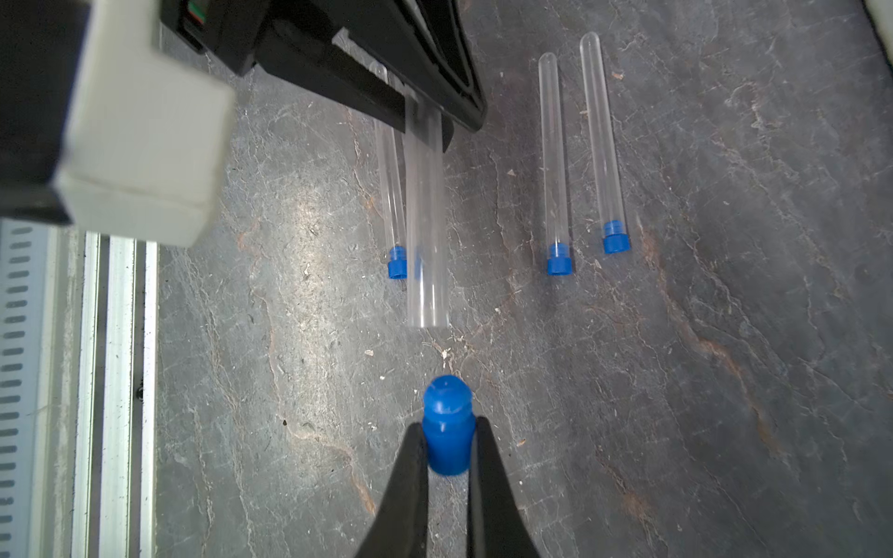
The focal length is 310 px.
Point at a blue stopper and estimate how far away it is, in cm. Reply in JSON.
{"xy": [448, 423], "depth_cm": 8.6}
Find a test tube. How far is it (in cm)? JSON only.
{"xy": [615, 239], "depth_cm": 21.8}
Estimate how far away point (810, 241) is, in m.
0.225
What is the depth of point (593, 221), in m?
0.231
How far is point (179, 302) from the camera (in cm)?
23.7
